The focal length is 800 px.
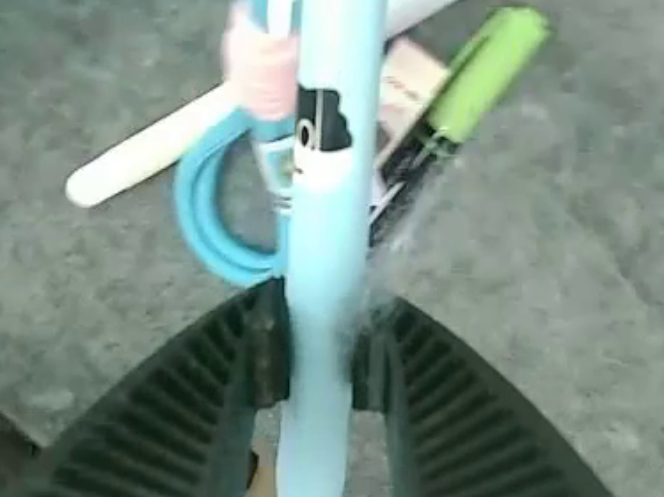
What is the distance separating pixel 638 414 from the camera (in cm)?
26.1

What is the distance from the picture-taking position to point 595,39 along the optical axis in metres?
0.217

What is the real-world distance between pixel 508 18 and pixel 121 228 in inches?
5.01

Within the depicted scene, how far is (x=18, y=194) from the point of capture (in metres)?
0.239

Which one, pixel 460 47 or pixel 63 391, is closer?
pixel 460 47

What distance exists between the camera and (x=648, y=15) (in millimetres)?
214

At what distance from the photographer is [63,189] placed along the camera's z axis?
23.8cm

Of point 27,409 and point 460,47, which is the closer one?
point 460,47

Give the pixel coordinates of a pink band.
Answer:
(263, 63)

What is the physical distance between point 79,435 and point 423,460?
0.131ft

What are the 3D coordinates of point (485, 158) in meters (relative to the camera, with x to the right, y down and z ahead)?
(0.045, -0.026, 0.230)

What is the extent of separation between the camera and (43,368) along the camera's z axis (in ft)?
0.854

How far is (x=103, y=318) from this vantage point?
0.254 metres

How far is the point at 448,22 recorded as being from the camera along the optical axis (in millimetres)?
216

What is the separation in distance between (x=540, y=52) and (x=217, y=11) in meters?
0.090

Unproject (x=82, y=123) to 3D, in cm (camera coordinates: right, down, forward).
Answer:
(-7.0, -3.6, 23.0)

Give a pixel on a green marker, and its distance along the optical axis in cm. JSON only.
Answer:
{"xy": [487, 68], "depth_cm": 21.1}

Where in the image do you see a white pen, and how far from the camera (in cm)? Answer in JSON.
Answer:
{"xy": [135, 162], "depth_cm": 22.7}

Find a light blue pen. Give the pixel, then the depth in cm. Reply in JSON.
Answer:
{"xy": [339, 6], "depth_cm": 10.7}

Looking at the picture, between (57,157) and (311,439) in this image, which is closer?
(311,439)

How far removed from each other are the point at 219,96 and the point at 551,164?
0.097 meters
